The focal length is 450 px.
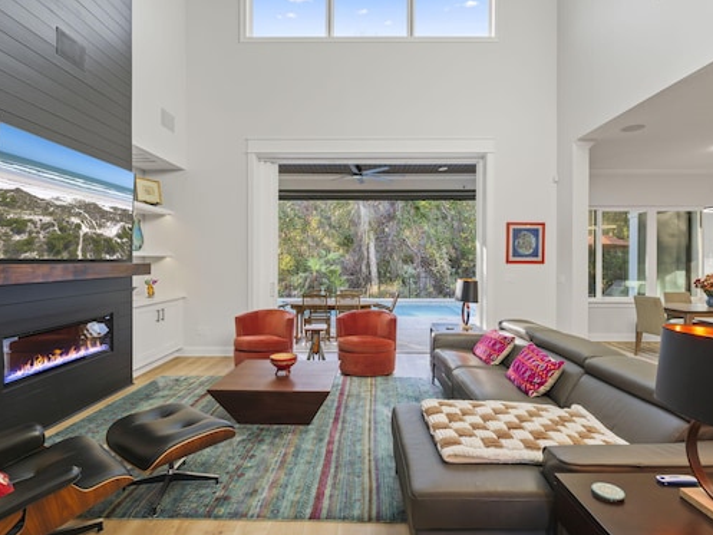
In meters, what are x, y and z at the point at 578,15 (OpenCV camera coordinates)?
(2.73, -3.10, 5.46)

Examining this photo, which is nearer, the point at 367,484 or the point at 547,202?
the point at 367,484

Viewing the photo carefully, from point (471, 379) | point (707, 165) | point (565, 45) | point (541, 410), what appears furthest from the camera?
point (707, 165)

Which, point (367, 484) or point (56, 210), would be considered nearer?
point (367, 484)

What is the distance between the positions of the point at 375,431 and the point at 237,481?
3.81 ft

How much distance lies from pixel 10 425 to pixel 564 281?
19.4ft

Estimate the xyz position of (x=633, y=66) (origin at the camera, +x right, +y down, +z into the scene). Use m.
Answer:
(2.64, -1.92, 4.24)

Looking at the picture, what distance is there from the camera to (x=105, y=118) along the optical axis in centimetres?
430

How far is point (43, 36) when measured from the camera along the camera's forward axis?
355 cm

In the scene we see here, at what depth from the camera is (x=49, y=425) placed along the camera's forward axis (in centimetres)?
361

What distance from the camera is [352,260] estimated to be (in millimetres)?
13058

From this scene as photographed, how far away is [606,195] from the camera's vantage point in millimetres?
7496

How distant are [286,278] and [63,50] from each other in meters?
8.94

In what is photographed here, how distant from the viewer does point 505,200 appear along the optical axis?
615cm

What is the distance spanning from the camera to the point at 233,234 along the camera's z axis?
6193mm

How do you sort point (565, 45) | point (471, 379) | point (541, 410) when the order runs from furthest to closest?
point (565, 45) → point (471, 379) → point (541, 410)

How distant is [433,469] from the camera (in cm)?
191

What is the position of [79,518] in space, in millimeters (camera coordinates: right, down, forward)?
(-1440, 1306, 2334)

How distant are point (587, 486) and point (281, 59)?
609 centimetres

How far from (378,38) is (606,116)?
3.13m

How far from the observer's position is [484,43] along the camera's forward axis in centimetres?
610

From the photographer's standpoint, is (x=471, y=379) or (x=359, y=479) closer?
(x=359, y=479)

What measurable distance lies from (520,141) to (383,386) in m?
3.84
